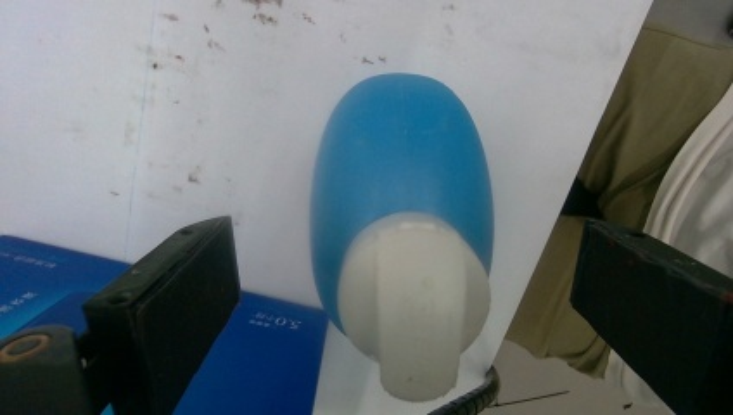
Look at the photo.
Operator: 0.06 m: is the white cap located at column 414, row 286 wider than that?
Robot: No
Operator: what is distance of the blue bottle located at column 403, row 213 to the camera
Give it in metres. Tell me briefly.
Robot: Around 0.086 m.
